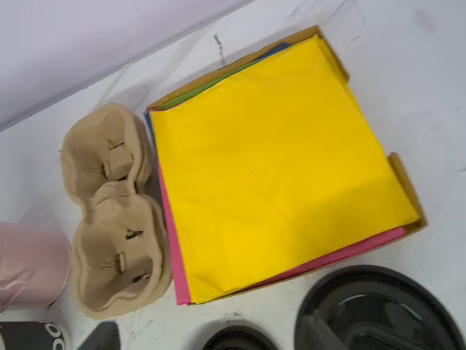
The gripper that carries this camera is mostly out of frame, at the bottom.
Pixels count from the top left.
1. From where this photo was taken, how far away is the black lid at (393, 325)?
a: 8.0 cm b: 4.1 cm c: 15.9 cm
c: 15.9 cm
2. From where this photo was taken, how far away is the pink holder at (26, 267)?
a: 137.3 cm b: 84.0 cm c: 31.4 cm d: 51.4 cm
c: 31.4 cm
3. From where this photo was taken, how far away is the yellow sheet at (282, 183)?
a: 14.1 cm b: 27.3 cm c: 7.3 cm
b: 27.3 cm
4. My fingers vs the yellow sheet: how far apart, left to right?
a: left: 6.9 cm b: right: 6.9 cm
b: right: 6.9 cm
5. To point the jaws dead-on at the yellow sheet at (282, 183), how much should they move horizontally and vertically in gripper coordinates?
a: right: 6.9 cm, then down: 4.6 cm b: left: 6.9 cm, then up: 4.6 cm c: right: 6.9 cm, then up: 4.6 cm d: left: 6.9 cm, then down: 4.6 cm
a: right: 6.9 cm, then down: 4.6 cm
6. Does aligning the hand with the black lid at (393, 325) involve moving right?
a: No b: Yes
b: Yes
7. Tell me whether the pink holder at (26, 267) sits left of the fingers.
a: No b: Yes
b: Yes
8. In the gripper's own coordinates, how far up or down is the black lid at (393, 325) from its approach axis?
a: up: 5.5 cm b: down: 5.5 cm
b: down: 5.5 cm
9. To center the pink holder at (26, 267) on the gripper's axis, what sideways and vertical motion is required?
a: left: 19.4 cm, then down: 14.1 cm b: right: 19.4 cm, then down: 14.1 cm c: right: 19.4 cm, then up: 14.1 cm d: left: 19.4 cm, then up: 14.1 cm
a: left: 19.4 cm, then down: 14.1 cm
